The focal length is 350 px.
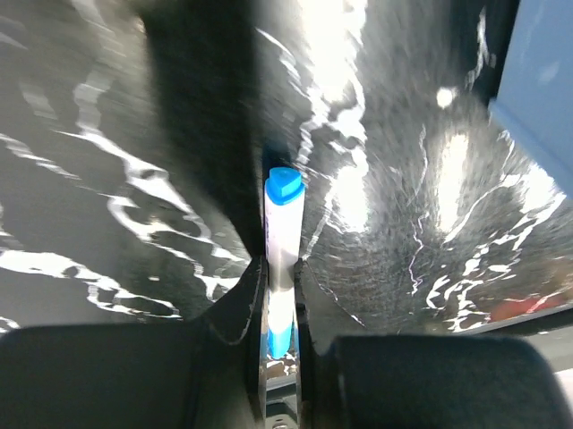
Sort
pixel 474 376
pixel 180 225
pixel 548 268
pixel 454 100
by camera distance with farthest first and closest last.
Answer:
pixel 548 268 → pixel 180 225 → pixel 454 100 → pixel 474 376

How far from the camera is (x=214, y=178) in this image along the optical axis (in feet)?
0.384

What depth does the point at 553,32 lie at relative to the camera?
8.1 cm

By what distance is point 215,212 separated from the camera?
0.128 metres

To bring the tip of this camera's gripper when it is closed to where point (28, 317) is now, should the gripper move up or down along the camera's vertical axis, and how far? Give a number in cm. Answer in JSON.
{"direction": "down", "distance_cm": 2.6}

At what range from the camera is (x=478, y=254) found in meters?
0.178

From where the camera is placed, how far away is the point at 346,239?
15.2cm

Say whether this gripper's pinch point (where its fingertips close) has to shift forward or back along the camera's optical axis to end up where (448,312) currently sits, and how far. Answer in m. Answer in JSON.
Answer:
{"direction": "forward", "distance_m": 0.074}

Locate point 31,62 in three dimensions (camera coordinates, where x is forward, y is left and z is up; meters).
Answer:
(0.083, 0.062, 0.038)

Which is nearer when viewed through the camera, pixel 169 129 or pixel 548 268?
pixel 169 129

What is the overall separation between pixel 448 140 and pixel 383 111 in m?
0.030

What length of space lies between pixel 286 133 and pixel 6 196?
0.297ft

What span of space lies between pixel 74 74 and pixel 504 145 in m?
0.139

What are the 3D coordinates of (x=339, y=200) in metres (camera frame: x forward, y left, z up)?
(0.134, -0.020, 0.007)

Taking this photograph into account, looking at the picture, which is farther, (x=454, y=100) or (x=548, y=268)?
(x=548, y=268)

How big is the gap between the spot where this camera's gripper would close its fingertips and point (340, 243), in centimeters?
2.7

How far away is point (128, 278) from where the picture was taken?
148mm

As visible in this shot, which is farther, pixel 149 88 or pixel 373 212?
pixel 373 212

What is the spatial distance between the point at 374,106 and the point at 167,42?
61 millimetres

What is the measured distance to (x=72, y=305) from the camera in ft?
0.510

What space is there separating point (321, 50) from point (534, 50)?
5.4 cm

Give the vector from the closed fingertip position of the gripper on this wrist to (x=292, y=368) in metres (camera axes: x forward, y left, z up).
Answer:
(0.101, -0.005, -0.089)

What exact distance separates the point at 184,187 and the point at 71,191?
0.036 m

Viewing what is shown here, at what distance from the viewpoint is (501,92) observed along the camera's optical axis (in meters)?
0.106

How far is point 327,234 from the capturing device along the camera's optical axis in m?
0.148

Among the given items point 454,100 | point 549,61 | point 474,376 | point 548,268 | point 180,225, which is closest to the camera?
point 474,376

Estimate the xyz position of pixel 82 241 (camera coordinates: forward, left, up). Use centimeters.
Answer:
(12.9, 7.6, -0.9)
